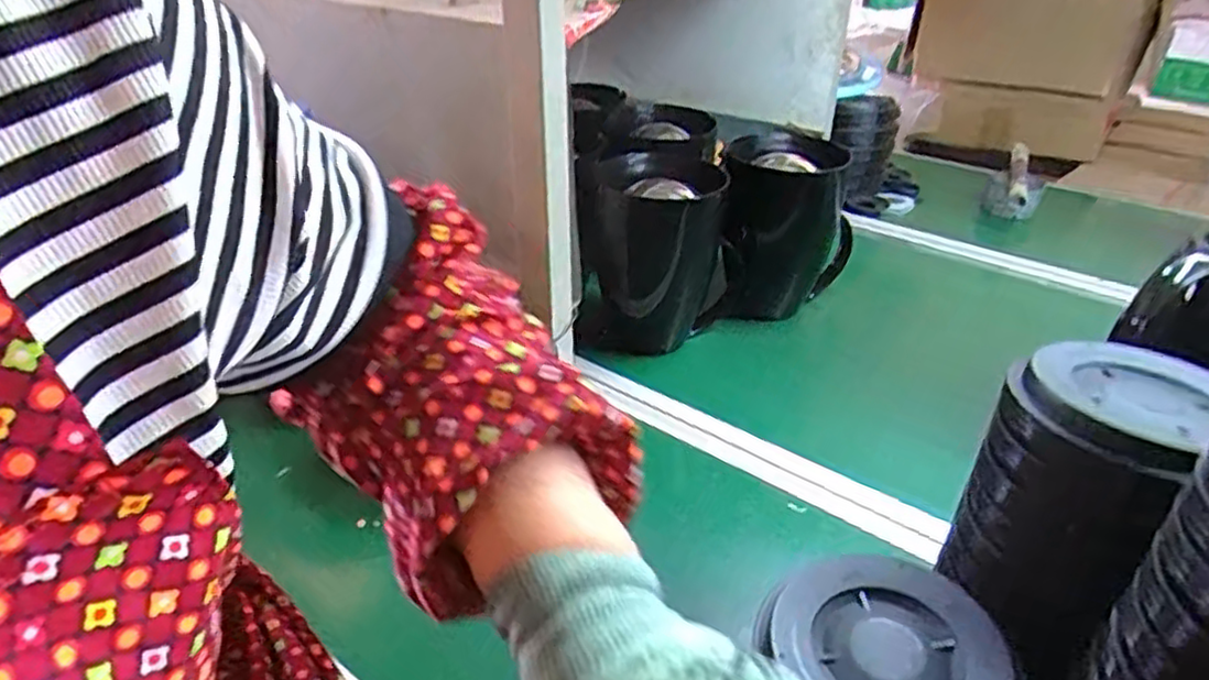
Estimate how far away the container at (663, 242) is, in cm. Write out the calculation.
Edges: (653, 152), (653, 356)
Physical span ≈ 21.5 cm
Span in the image = 356 - 152 = 204 px
Focal length ≈ 750 px
Depth = focal length × physical span / span in the image = 750 × 21.5 / 204 = 79.0 cm
